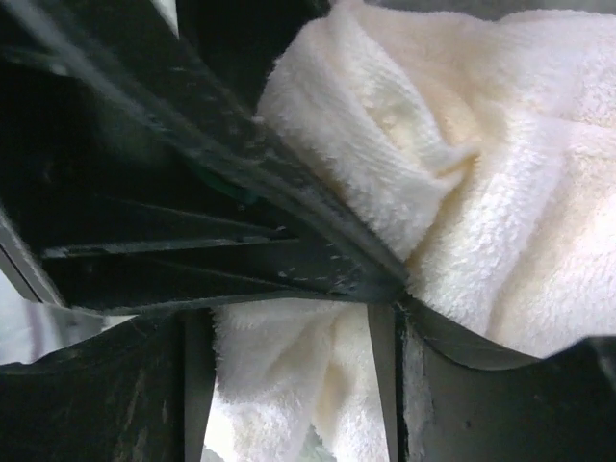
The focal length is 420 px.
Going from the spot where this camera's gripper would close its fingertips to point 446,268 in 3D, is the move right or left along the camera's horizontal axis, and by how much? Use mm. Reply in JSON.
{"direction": "right", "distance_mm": 39}

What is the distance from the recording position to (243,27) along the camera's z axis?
114 mm

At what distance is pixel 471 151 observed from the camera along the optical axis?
0.334 feet

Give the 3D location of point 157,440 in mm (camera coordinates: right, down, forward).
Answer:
(-28, 39, 77)

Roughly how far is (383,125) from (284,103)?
0.02 m

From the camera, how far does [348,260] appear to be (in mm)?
93

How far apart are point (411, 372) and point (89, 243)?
6.6cm

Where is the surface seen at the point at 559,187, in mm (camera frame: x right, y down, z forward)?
(60, -11, 98)

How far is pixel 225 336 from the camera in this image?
117mm

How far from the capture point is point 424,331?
0.09 m

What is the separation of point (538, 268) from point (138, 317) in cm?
9.7

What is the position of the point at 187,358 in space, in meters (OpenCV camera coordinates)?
(-0.027, 0.028, 0.093)

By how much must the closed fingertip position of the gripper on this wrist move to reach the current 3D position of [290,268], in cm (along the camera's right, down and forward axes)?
(-0.1, -1.0, -5.4)

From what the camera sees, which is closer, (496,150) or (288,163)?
(288,163)

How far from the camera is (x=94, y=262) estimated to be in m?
0.10

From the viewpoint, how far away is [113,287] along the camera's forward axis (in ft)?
0.32

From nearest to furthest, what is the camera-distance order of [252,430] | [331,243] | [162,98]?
1. [162,98]
2. [331,243]
3. [252,430]

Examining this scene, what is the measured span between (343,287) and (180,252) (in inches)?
1.54

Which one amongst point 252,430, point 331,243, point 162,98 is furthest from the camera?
point 252,430

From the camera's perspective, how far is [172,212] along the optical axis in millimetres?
86

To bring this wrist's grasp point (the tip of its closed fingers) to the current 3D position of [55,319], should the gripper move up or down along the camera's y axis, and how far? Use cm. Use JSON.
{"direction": "down", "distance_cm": 6.8}

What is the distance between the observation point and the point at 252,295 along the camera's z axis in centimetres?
9.6

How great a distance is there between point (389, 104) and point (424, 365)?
56 millimetres

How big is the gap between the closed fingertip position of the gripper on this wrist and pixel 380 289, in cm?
5.3

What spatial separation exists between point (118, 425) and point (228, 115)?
5.2cm

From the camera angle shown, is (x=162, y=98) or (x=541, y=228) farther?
(x=541, y=228)

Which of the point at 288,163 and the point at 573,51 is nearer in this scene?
the point at 288,163
